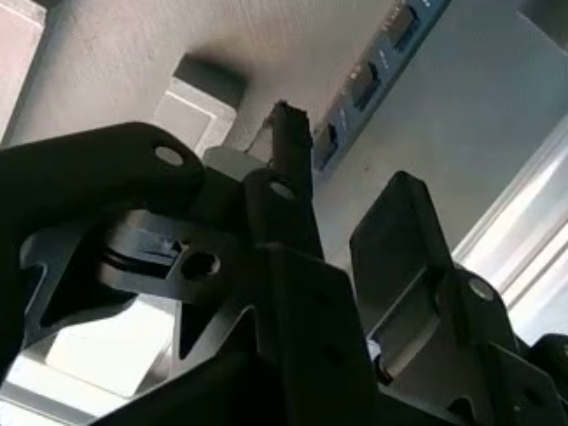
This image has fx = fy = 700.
Operator: depth check: the spot at pixel (263, 14) vs the spot at pixel (76, 236), which is farther
Robot: Probably the spot at pixel (263, 14).
Operator: depth check: the spot at pixel (327, 309) vs the spot at pixel (523, 329), which is farther
Robot: Probably the spot at pixel (523, 329).
Operator: depth check: the spot at pixel (308, 271) vs the spot at pixel (395, 100), which is farther
Robot: Probably the spot at pixel (395, 100).
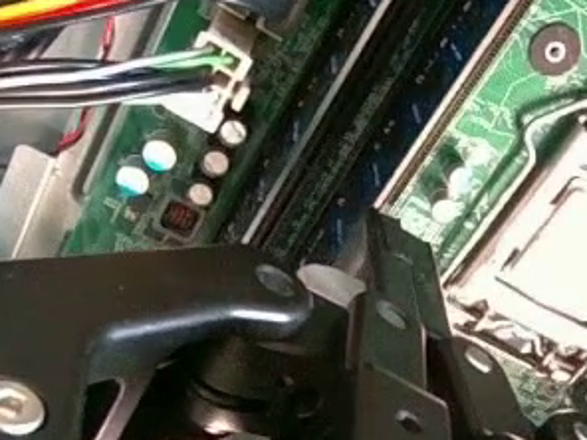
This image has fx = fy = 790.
Operator: depth check: the spot at pixel (500, 292) vs the spot at pixel (451, 4), which is farther
Robot: Probably the spot at pixel (500, 292).
Operator: depth check: the spot at pixel (90, 292) vs the spot at pixel (74, 86), which is farther
Robot: Probably the spot at pixel (74, 86).
Operator: depth check: the spot at pixel (177, 367) vs the spot at pixel (558, 177), which is farther
Robot: Probably the spot at pixel (558, 177).
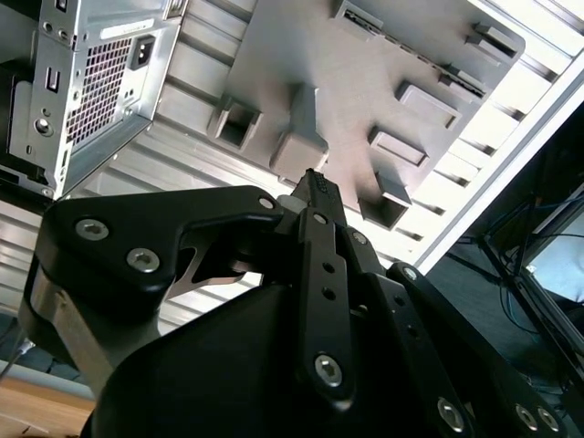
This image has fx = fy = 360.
Operator: depth check: the spot at pixel (337, 292) vs the spot at pixel (510, 41), which is farther
Robot: Probably the spot at pixel (510, 41).
Operator: depth check: the spot at pixel (396, 338) vs the spot at pixel (546, 46), which is farther
Robot: Probably the spot at pixel (546, 46).
Operator: depth check: the spot at pixel (46, 221) vs the spot at pixel (261, 25), which is farther
Robot: Probably the spot at pixel (261, 25).
